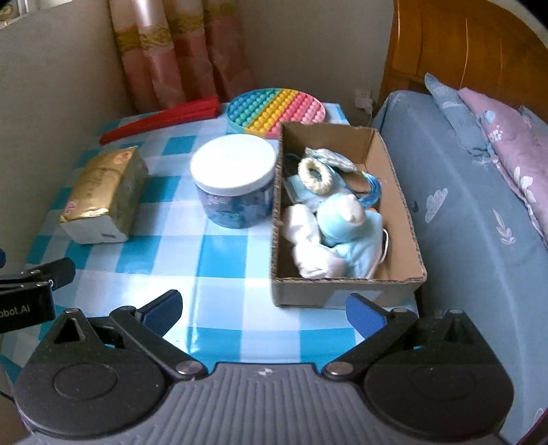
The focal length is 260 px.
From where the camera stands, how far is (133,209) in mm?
309

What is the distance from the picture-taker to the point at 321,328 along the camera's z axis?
0.230 meters

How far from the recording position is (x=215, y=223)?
0.306m

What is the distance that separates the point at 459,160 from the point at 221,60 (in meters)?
0.788

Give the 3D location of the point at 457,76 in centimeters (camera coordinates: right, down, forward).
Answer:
(82.4, -68.3, 70.4)

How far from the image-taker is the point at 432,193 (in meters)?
0.631

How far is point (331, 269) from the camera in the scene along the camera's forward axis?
20.2 centimetres

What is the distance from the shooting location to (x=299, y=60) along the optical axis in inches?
36.70

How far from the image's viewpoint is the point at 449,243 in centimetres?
54.7

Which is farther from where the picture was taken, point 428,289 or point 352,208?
point 428,289

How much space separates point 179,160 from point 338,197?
273mm

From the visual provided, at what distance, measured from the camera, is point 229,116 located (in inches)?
17.38

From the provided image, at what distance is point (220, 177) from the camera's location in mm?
255

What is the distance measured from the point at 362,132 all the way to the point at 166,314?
31.9 centimetres

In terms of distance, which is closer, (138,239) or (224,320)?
(224,320)

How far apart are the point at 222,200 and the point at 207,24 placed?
0.663m

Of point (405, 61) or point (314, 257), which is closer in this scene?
point (314, 257)

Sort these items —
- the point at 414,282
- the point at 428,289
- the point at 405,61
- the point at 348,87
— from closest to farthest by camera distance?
the point at 414,282 < the point at 428,289 < the point at 405,61 < the point at 348,87

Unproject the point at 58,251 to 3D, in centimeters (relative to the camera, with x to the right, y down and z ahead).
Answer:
(-31.1, 2.6, 28.6)

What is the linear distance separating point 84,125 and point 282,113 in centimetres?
43.0

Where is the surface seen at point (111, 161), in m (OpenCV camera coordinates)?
(-0.218, -0.103, 0.300)

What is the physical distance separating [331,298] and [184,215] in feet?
0.682

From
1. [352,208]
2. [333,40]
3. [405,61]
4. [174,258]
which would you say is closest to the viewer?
[352,208]
